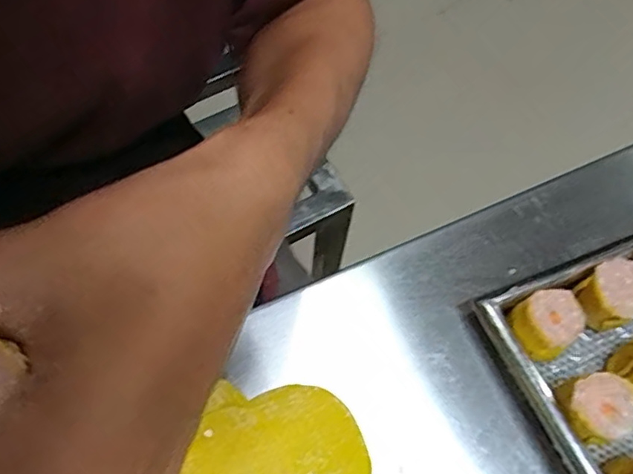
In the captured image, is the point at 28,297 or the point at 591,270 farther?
the point at 591,270

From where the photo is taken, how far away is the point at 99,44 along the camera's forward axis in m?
0.276

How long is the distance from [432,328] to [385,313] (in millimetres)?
30

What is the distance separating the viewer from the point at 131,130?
1.197 feet

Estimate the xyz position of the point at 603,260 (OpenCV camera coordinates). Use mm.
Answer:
(170, 14, 341)

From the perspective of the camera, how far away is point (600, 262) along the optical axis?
13.48 inches

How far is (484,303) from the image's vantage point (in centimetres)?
33.8

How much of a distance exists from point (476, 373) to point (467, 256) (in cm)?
7.4

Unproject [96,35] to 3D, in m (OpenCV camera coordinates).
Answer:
(-0.106, -0.098, 0.271)

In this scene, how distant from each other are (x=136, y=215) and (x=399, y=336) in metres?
0.232

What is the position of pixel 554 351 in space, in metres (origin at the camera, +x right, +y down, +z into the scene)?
(0.133, 0.064, 0.323)

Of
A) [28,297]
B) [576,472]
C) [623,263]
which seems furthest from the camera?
[623,263]

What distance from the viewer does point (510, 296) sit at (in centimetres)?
33.6

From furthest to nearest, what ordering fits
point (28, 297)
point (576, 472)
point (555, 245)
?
point (555, 245) > point (576, 472) > point (28, 297)

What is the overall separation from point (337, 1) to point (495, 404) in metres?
0.253

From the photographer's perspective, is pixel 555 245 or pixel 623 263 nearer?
pixel 623 263

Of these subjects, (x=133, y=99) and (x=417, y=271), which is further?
(x=417, y=271)

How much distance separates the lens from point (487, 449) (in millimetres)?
329

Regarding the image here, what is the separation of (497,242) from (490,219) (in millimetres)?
16

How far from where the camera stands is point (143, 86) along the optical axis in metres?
0.326

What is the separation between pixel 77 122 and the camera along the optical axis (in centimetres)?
32.7

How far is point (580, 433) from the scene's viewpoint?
0.306 m

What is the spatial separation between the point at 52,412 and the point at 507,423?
275 mm
